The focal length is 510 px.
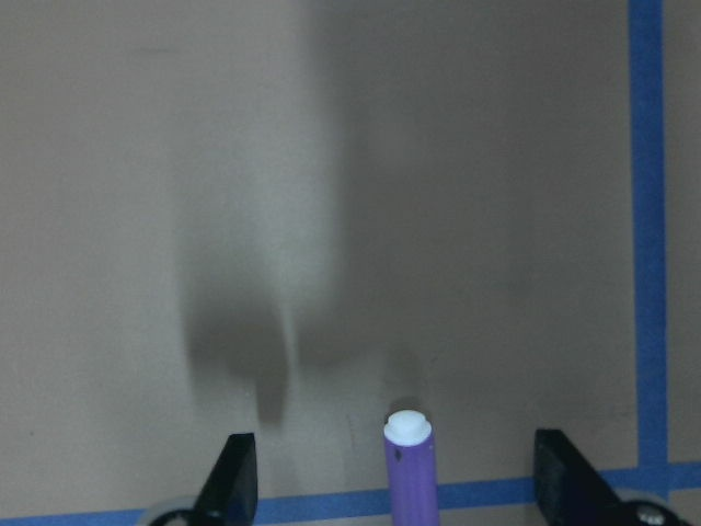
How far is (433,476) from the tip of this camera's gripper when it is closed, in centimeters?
1.8

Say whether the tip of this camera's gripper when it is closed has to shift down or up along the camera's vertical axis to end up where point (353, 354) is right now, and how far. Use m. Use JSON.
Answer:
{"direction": "up", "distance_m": 0.028}

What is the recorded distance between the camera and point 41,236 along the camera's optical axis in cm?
16.3

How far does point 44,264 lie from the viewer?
165mm

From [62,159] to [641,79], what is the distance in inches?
7.05

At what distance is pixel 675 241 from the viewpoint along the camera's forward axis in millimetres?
160

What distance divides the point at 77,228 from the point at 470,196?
0.412ft

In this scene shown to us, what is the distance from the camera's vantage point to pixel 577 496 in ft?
0.39

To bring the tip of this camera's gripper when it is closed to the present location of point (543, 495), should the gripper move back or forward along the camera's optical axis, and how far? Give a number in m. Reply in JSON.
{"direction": "back", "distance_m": 0.019}

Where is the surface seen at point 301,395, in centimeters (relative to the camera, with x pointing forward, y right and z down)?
(17.1, -1.7, 4.4)

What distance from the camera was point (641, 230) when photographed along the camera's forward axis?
160mm

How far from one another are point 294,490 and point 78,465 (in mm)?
76

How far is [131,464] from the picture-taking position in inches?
6.94

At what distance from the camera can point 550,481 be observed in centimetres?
13.6

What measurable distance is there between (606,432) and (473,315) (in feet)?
0.20

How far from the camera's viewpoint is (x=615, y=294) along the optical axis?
6.43 inches

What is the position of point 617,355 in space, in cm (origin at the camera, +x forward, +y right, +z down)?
(16.7, 8.7, 3.0)

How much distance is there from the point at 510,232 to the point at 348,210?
52 mm

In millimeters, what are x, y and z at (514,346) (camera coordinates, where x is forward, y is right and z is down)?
(167, 53, 27)

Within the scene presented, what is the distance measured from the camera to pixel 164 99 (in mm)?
155

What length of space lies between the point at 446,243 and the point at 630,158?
62 mm

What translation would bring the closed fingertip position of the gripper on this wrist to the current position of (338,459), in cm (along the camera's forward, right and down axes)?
(1.5, -1.7, 1.0)
